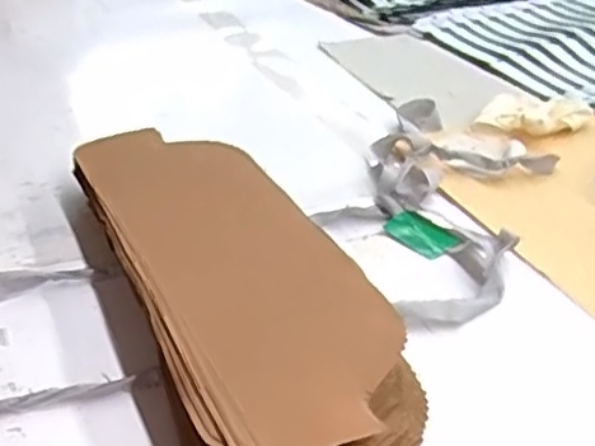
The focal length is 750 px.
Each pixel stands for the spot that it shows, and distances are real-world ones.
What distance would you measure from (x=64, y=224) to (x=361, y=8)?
0.70 m

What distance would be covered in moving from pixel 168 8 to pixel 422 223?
743 mm

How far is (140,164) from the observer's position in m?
0.68

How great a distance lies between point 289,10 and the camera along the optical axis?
125.3cm

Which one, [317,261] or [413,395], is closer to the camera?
[413,395]

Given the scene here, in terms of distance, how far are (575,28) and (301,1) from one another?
447 millimetres

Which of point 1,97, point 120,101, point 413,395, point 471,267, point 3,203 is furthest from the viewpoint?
point 120,101

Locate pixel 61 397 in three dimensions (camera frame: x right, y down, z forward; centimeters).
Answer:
(-15.1, 11.2, 47.9)

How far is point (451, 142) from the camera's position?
0.81 m

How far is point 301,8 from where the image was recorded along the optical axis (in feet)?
4.10

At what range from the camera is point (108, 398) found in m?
0.48

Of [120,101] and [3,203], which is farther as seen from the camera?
[120,101]

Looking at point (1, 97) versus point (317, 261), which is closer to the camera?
point (317, 261)

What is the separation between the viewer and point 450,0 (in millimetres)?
1188

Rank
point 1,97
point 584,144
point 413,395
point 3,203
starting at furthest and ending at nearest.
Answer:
point 1,97
point 584,144
point 3,203
point 413,395

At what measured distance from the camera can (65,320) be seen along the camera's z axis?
548mm

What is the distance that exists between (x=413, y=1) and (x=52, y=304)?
0.83 meters

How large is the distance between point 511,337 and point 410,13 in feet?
2.46

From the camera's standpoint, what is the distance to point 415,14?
1158mm

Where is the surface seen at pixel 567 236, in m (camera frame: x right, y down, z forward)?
(0.247, 0.013, 0.674)

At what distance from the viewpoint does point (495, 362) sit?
0.53 m

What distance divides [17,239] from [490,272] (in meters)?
0.40

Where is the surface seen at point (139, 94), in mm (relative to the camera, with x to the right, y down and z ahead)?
(-269, -218, 1296)
